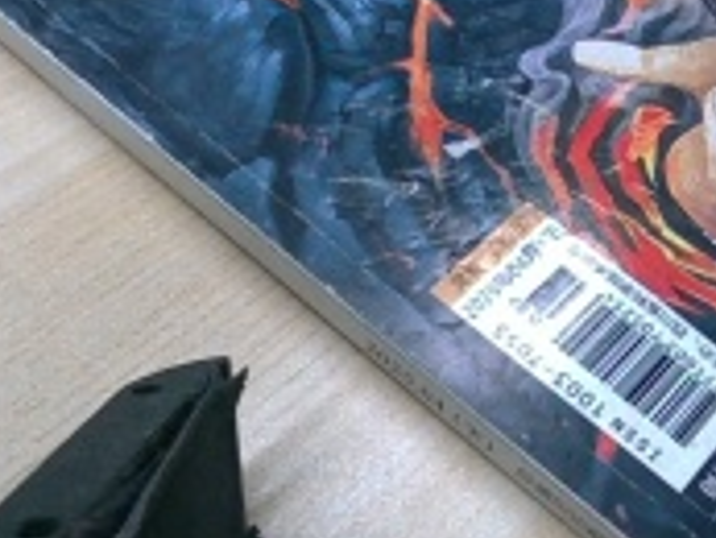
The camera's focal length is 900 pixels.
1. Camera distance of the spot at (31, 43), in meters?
0.142m
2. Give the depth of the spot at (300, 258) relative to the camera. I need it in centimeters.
11.7cm
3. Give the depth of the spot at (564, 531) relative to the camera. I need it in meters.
0.104m
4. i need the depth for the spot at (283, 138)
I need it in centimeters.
12.8cm
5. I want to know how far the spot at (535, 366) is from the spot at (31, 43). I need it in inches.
3.5in
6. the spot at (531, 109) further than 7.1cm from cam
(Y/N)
Y
